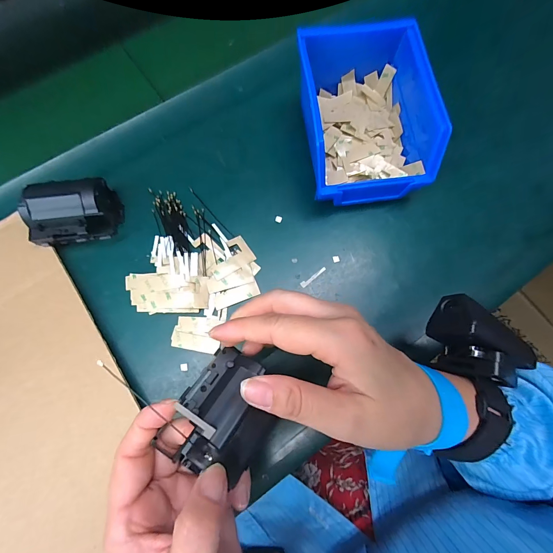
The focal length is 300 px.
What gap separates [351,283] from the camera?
0.279 meters

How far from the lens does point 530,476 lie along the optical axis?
0.179m

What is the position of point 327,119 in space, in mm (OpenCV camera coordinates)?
(51, -157, 299)

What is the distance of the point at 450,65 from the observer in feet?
1.163

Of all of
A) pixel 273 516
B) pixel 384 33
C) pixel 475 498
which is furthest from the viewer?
pixel 273 516

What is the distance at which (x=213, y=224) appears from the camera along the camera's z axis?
0.285 m

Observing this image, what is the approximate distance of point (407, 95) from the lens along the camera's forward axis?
0.277 meters

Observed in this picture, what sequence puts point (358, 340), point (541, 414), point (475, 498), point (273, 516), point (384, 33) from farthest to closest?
1. point (273, 516)
2. point (384, 33)
3. point (475, 498)
4. point (541, 414)
5. point (358, 340)

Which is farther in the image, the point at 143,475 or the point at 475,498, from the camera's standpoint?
the point at 475,498

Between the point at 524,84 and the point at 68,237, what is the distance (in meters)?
0.511

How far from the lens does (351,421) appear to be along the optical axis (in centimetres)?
14.0

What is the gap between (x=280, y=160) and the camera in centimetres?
30.2

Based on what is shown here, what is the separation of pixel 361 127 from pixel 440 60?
176 millimetres

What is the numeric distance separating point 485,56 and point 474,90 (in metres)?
0.067

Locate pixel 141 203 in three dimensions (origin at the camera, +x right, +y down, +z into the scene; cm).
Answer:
(-13.1, -7.1, 29.0)

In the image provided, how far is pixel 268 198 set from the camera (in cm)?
29.8

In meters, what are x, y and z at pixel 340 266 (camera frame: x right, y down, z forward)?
(0.061, -0.009, 0.282)

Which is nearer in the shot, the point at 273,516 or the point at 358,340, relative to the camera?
the point at 358,340

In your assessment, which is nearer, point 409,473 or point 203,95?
point 409,473

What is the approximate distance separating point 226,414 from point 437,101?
0.284 m

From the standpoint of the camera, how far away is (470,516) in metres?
0.213

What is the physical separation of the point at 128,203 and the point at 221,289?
125 mm

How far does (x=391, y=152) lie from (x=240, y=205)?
155 mm
